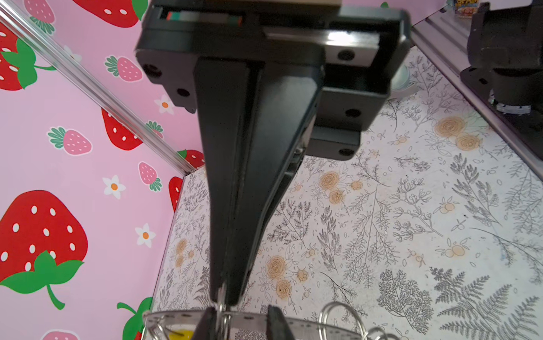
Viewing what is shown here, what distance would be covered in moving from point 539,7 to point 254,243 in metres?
0.386

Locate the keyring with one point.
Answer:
(306, 325)

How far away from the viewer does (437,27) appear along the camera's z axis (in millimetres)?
592

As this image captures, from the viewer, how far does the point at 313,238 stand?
463 millimetres

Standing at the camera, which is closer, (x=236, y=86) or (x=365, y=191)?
(x=236, y=86)

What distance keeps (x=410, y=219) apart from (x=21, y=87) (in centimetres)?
81.9

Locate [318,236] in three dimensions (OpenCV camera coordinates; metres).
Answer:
(0.077, 0.109, 0.460)

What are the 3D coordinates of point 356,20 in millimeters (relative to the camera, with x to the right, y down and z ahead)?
(29, -49, 95)

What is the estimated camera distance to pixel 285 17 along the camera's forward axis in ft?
0.320

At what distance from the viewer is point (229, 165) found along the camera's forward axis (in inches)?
3.50

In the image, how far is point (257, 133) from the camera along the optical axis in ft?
0.290

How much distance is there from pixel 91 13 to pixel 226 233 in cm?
72.3

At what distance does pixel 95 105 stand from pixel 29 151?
0.731 ft

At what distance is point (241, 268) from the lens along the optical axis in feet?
0.293

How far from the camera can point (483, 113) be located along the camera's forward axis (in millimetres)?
429

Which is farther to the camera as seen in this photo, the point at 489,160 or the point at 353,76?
the point at 489,160

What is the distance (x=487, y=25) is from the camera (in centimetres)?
33.3

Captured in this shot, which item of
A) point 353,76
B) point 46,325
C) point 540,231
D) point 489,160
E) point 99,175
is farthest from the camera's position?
point 99,175
